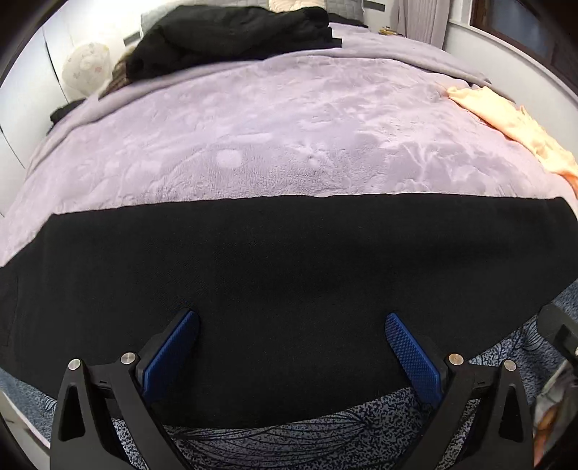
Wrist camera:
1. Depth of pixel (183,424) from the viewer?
approximately 7.4 cm
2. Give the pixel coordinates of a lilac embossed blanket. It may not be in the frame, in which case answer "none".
(271,137)
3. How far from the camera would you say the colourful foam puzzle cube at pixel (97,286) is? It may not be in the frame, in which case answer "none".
none
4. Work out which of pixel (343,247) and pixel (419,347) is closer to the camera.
pixel (419,347)
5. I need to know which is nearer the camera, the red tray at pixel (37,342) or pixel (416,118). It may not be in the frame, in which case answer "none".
none
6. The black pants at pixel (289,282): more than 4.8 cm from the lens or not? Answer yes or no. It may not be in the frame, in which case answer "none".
yes
